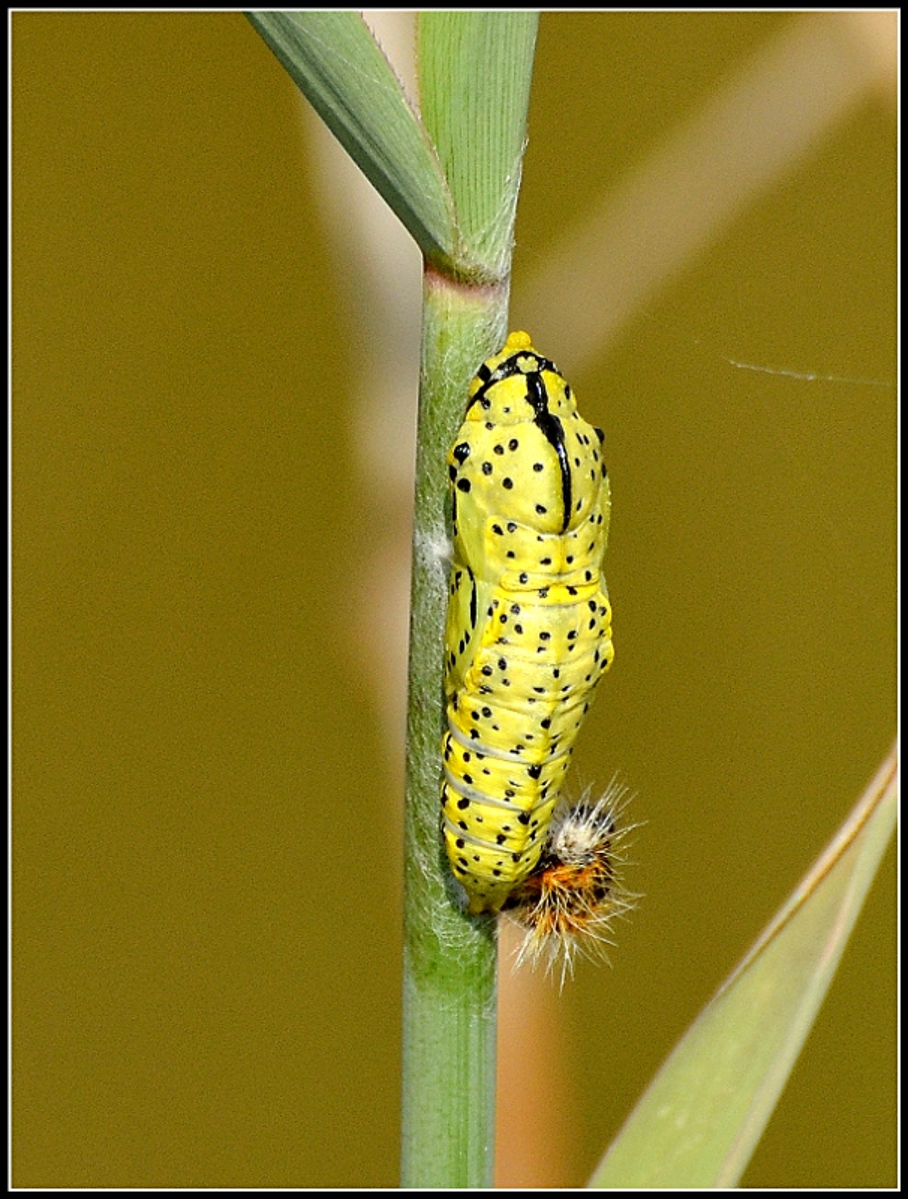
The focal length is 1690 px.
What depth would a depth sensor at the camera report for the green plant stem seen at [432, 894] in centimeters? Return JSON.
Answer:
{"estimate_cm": 6.8}
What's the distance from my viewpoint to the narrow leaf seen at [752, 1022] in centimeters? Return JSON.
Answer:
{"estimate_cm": 7.4}
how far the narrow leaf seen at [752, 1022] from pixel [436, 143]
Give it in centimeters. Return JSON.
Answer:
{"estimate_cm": 4.0}
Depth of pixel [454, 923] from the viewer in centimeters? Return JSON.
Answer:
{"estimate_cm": 6.8}
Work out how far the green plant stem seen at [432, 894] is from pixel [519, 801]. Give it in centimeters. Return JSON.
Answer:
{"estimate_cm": 0.8}
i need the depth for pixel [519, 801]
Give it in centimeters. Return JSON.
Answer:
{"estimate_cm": 7.5}
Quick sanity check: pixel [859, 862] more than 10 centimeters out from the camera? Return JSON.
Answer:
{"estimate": false}
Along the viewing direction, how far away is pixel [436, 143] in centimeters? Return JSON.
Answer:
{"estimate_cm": 5.9}
